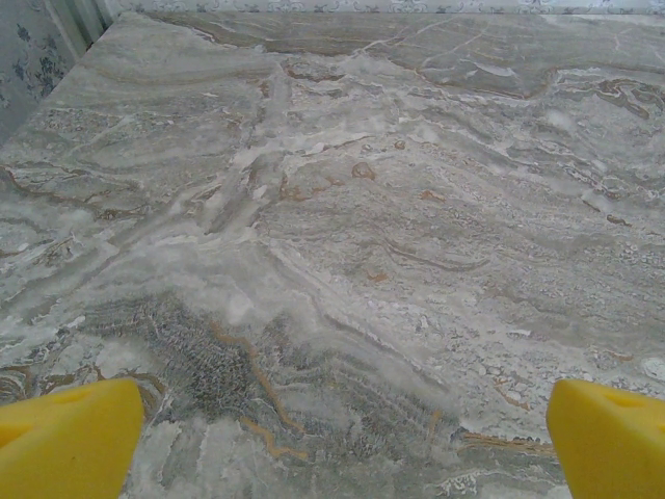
Input: how far away is the spot at (579, 398) from the camera in this shot
(A) 0.051 m
(B) 0.082 m
Output: B
Input: What is the true 3D distance from the spot at (541, 143) to the spot at (579, 398)?
(A) 0.142 m
(B) 0.211 m
Output: B
Input: What's the as-the-crow-flies distance from the spot at (537, 447) to the spot at (104, 47)?
(A) 1.234 m
(B) 0.860 m
(C) 0.599 m
(D) 0.417 m
Output: D
Input: In this photo, does the spot at (461, 363) lie less than 0.1 m from the point the shot was taken from?
(A) Yes
(B) No
Output: B
Input: From where the camera stands, is the spot at (388, 443) or the spot at (104, 47) closer?
(A) the spot at (104, 47)
(B) the spot at (388, 443)
Output: B
